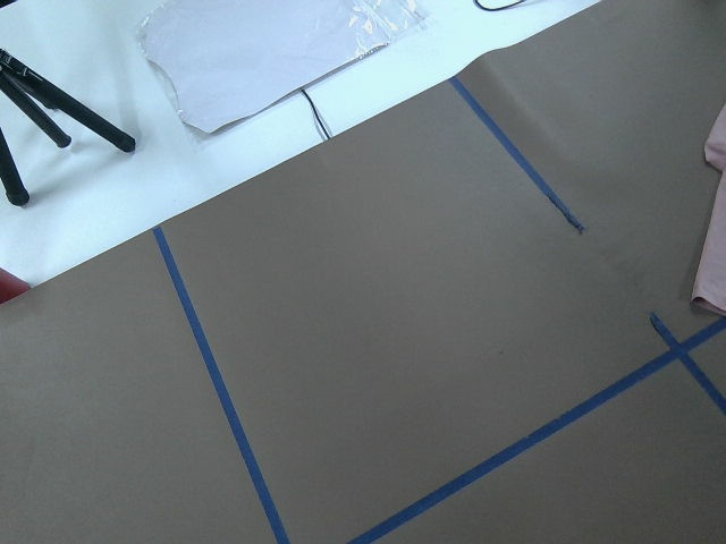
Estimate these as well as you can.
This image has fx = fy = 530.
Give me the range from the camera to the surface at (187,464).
19.7 inches.
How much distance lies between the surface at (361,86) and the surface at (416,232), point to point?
13.1 inches.
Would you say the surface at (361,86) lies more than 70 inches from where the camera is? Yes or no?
No.
